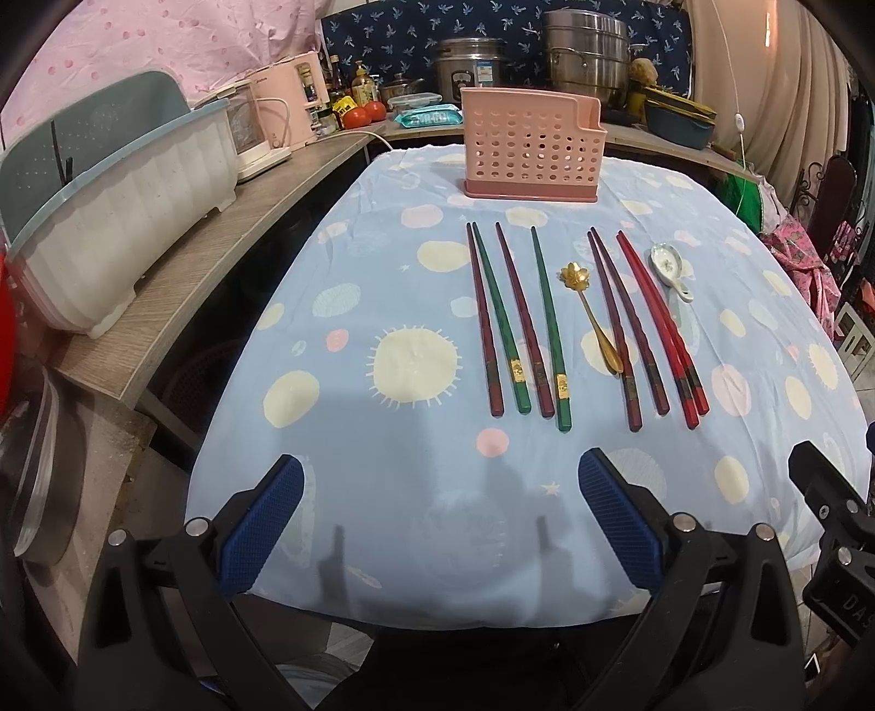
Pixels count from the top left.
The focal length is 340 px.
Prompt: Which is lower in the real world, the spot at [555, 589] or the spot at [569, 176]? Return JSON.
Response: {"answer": "spot at [555, 589]"}

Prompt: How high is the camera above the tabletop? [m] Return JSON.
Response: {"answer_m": 0.184}

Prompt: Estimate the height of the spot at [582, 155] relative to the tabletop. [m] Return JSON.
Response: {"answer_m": 0.064}

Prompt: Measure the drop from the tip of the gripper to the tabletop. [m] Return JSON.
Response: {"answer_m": 0.062}

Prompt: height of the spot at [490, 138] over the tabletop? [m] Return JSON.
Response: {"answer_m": 0.082}

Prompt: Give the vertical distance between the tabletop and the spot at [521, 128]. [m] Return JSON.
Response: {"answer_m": 0.097}

